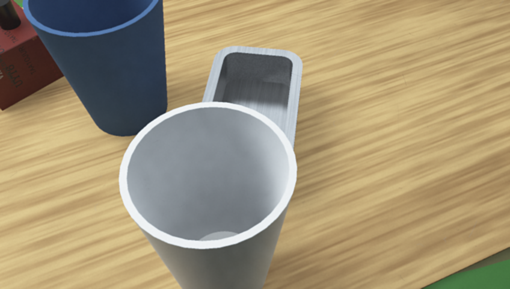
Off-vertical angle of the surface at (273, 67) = 0°
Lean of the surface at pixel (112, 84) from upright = 7°
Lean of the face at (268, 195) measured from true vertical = 6°
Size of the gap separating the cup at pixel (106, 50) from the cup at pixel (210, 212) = 0.073 m
